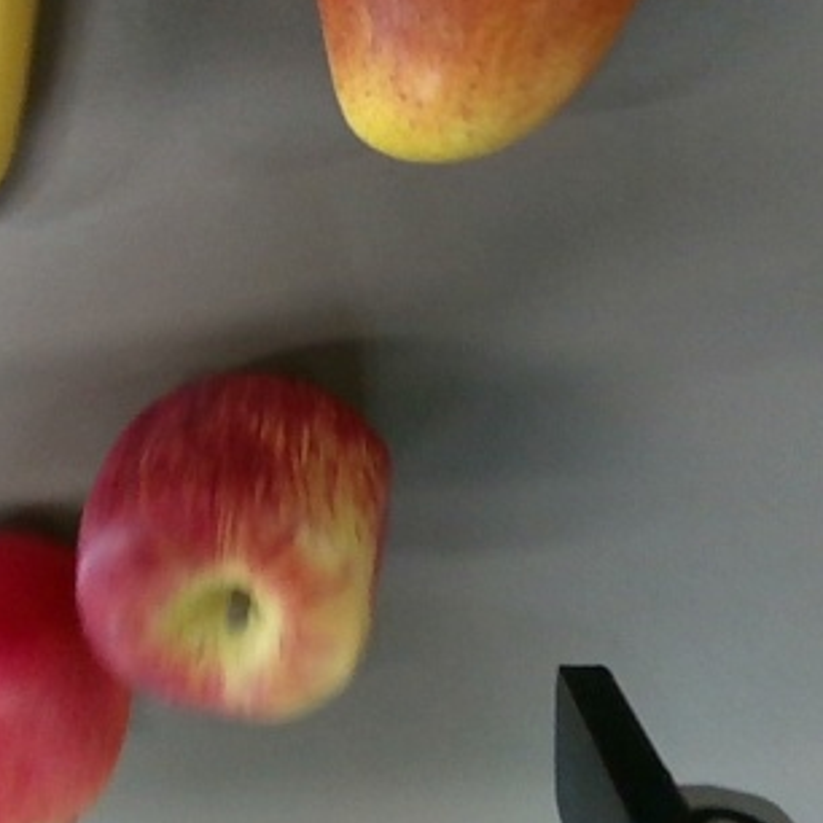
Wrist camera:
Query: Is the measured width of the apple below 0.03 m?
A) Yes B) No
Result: B
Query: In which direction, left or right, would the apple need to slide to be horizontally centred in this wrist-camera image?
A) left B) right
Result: B
